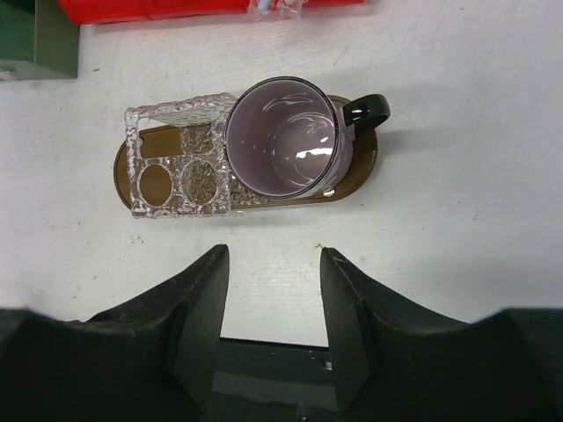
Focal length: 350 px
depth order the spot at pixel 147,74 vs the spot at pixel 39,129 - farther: the spot at pixel 39,129
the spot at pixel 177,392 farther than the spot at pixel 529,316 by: 41 mm
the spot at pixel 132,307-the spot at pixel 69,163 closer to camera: the spot at pixel 132,307
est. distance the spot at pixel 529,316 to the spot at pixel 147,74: 470 mm
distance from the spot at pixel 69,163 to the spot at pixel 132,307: 482 mm
